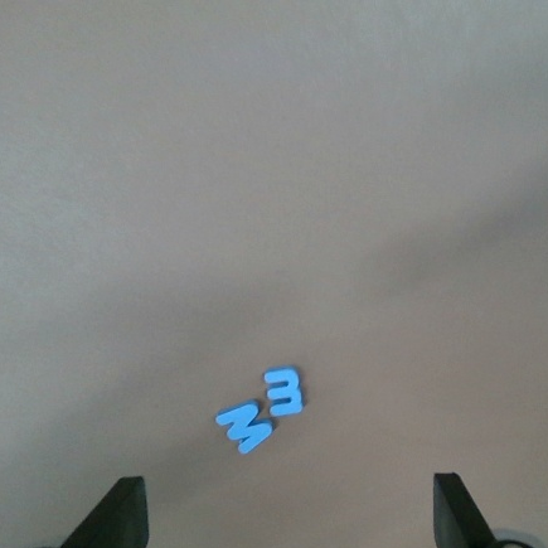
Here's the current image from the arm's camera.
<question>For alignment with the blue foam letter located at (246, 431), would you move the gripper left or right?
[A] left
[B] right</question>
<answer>[A] left</answer>
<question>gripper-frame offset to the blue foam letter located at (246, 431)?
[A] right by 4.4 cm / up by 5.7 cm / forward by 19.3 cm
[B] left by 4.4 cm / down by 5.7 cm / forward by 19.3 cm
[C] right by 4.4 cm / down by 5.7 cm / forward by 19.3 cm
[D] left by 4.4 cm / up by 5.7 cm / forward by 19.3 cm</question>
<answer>[B] left by 4.4 cm / down by 5.7 cm / forward by 19.3 cm</answer>
